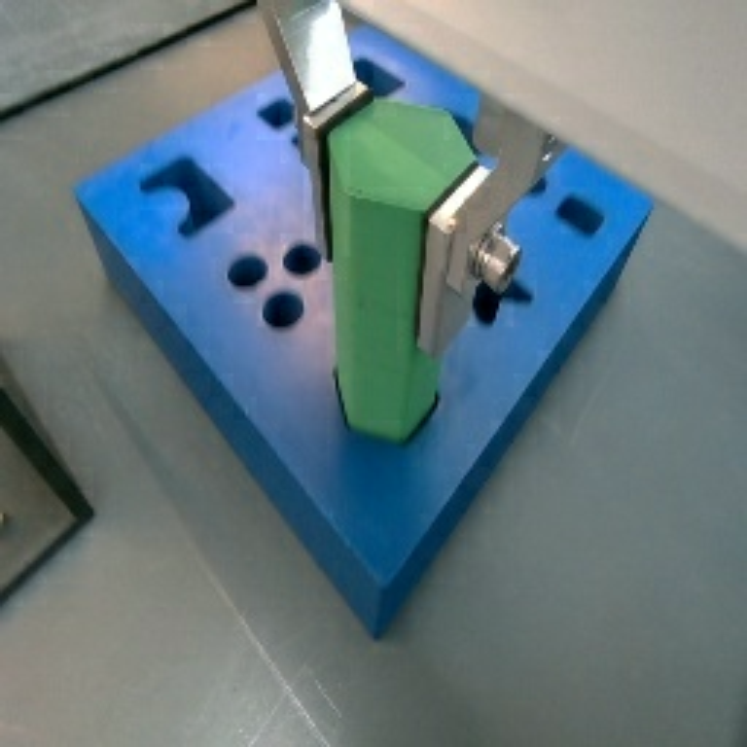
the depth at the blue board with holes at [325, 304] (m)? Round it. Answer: 0.21 metres.
